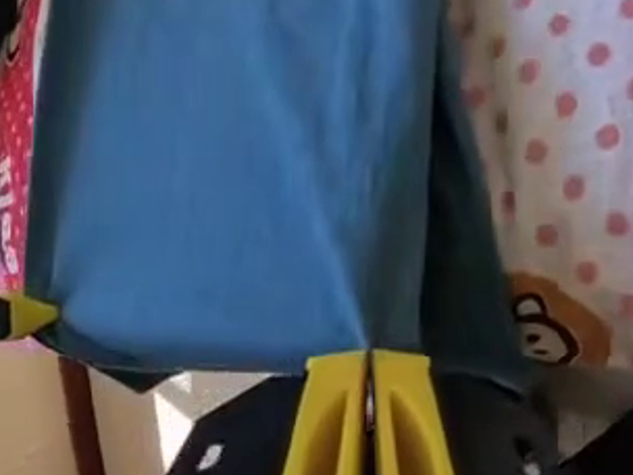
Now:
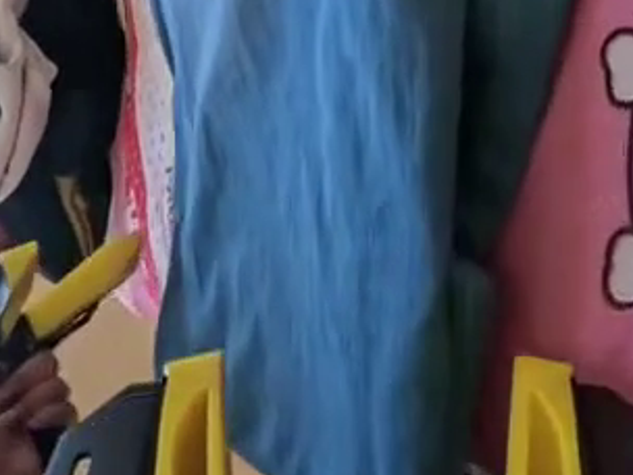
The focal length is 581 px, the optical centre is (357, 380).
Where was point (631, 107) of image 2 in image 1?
out of view
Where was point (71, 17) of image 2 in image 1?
out of view
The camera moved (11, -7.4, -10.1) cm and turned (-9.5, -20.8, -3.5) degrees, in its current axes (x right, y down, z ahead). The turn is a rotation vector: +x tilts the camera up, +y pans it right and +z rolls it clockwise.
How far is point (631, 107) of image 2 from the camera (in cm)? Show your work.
In image 1: out of view, so can't triangulate
Depth by eye ≈ 12.3 cm
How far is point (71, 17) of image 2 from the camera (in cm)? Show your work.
In image 1: out of view, so can't triangulate
Depth by eye ≈ 50.2 cm
